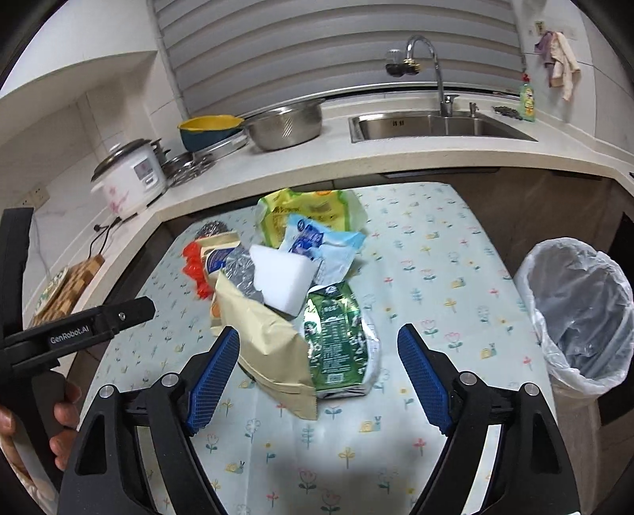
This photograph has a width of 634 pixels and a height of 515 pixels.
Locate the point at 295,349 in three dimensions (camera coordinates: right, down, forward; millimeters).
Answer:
(-15, 55, 156)

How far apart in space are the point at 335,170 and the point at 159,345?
0.47 metres

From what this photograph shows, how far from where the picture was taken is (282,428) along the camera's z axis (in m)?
0.20

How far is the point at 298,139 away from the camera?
64.1 centimetres

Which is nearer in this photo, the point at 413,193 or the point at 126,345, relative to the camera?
the point at 126,345

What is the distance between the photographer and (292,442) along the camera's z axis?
0.18 metres

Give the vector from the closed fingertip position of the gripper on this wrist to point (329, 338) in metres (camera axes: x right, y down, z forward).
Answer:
(0.010, 0.033, 0.101)

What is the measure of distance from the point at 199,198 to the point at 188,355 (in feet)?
1.38

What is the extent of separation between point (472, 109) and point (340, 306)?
98.6 cm

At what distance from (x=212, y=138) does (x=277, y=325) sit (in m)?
0.88

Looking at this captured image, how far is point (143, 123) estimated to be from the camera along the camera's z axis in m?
0.86

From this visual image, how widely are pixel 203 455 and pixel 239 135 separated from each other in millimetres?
997

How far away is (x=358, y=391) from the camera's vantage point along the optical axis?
19.5 centimetres

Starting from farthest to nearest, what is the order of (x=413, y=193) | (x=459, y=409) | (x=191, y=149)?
(x=191, y=149), (x=413, y=193), (x=459, y=409)

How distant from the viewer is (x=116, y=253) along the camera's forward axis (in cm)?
46.5

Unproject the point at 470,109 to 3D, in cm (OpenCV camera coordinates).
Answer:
(60.4, -62.7, 69.0)

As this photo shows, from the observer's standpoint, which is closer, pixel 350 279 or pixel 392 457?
pixel 392 457

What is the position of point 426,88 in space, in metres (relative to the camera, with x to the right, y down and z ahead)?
(0.468, -0.773, 0.788)

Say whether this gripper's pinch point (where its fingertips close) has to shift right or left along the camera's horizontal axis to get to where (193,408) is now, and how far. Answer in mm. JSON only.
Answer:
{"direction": "left", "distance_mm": 43}

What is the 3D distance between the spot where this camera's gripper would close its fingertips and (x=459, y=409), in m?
0.08

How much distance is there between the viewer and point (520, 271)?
0.25 m

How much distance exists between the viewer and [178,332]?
323 millimetres

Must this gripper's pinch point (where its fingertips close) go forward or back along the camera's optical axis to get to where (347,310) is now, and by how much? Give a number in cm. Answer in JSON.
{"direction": "forward", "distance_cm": 10.9}

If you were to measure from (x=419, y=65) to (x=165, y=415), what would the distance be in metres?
0.83

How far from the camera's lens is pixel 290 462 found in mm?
169

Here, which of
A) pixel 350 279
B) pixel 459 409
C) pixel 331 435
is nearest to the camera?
pixel 459 409

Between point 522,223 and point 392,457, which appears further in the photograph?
point 522,223
